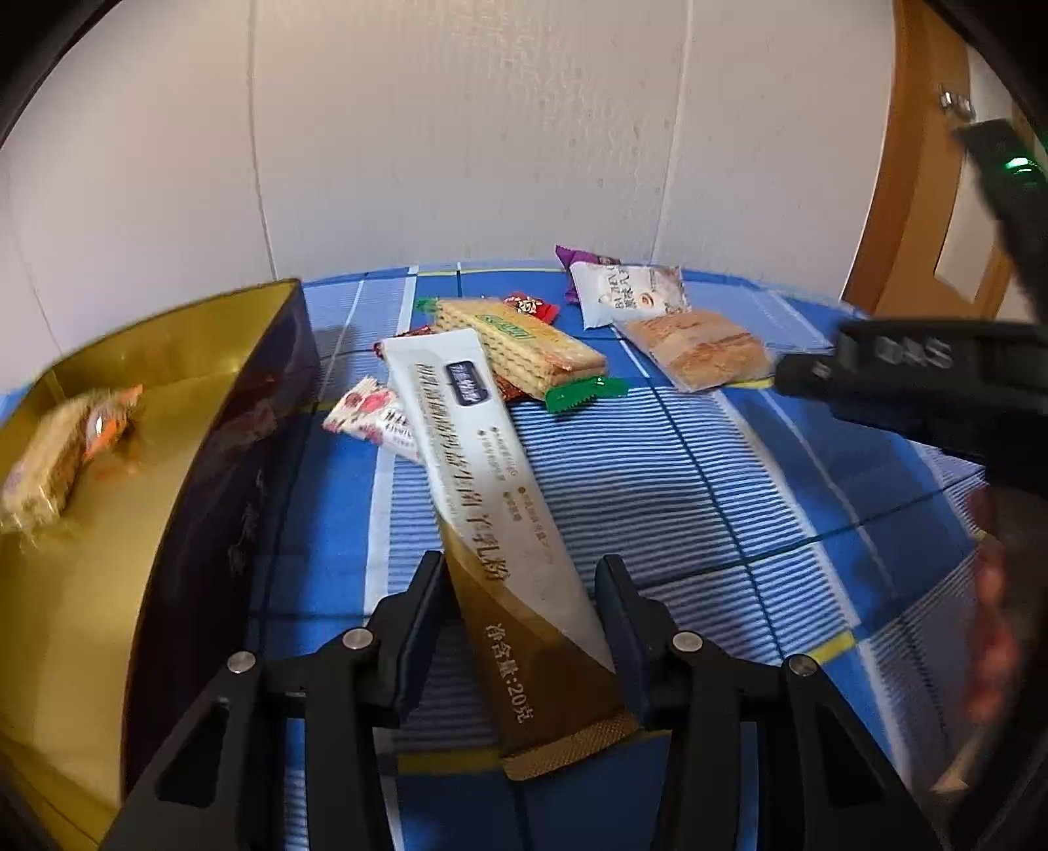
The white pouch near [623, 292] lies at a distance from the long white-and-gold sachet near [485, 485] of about 0.185 metres.
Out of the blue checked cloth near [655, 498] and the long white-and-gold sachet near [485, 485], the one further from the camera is the blue checked cloth.
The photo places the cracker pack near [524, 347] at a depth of 0.172 metres.
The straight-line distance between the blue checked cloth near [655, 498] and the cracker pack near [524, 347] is 0.085 metres.
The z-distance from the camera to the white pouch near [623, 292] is 0.244 metres.
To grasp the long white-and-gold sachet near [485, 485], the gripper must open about 0.035 metres.
